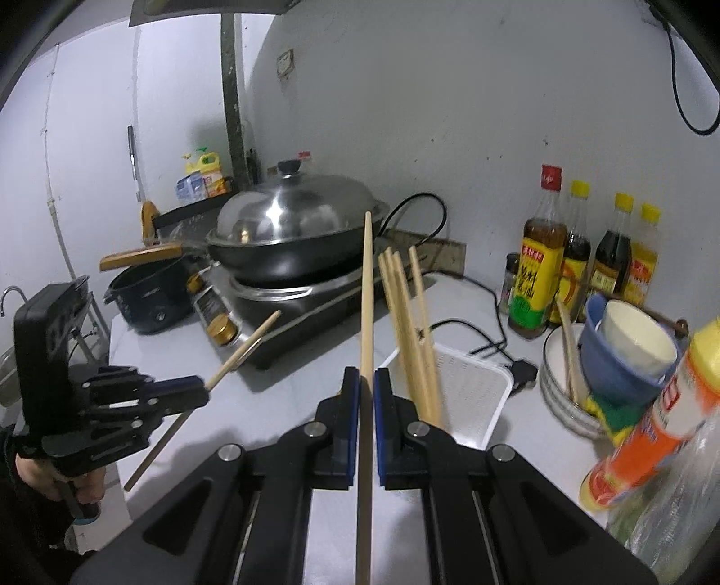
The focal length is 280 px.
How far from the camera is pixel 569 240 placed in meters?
0.323

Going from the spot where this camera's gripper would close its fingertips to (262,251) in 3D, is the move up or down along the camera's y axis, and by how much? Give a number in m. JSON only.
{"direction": "up", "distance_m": 0.102}

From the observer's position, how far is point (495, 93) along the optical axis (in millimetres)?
341

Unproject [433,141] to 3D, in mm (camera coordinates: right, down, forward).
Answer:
(140, -324, 480)

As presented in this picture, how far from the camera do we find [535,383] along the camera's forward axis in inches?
12.07

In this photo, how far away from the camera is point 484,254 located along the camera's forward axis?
0.515 meters

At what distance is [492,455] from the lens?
0.212ft

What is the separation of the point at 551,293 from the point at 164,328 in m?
0.744

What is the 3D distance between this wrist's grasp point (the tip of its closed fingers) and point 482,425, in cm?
16.3

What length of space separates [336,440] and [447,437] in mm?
34

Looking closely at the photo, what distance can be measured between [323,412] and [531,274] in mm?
361

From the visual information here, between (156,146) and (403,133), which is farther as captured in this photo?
(156,146)

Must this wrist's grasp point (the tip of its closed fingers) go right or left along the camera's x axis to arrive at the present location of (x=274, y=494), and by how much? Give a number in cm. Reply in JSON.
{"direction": "left", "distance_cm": 2.2}

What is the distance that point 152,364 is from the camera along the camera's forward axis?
0.398 meters

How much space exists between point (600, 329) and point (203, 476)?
0.368 m

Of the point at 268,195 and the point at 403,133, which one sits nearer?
the point at 268,195

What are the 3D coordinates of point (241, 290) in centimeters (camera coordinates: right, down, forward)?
(-19.7, -1.8, 41.5)

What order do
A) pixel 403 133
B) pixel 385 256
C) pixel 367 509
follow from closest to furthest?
pixel 367 509
pixel 385 256
pixel 403 133

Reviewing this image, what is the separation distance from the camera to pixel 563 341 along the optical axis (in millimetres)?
311

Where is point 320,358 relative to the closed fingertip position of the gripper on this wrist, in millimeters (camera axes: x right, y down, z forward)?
(-65, 47, 268)

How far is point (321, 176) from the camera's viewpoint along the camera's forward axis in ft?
1.391

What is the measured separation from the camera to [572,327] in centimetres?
30.7

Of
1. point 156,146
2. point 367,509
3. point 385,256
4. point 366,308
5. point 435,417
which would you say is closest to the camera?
point 367,509

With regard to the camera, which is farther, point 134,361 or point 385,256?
point 134,361

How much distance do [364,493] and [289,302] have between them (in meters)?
0.315

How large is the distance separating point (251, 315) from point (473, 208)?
0.441m

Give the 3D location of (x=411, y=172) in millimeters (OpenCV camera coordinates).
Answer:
(104, -282, 551)
